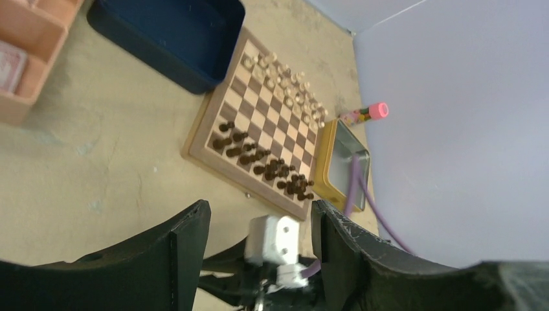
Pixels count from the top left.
[request] What's the left-right separation from the fingertips to the desk organizer at pixel (x=37, y=21), in cm? Reply in plain English.
[reply] The left/right displacement of the desk organizer at pixel (x=37, y=21) relative to the tool tip is 21.1 centimeters to the left.
[request] How far to go forward till I'm level with the board at pixel (x=245, y=103), in cm? Reply in plain English.
[reply] The forward distance from the fingertips along the gripper's axis to the board at pixel (x=245, y=103) is 32.7 centimeters.
[request] left or right of the gripper, the dark blue tray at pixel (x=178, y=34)? Reply in plain English.
[reply] To reach the dark blue tray, the hand has to go left.
[request] how far do the fingers have to go forward to get to the desk organizer at pixel (x=37, y=21)
(Unit: cm) Reply in plain English.
[reply] The remaining forward travel before the fingers are even with the desk organizer at pixel (x=37, y=21) is 17.9 centimeters.
[request] Operator check: the board at pixel (x=245, y=103) left or right of TCP? Reply in plain English.
[reply] Aligning the TCP with the board at pixel (x=245, y=103) requires a shift to the left.
[request] How much approach distance remains between the fingertips and the dark blue tray, in cm? Reply in plain English.
[reply] Ignoring sideways offset, the dark blue tray is ahead of the fingertips along the gripper's pointing direction by 36.8 centimeters.
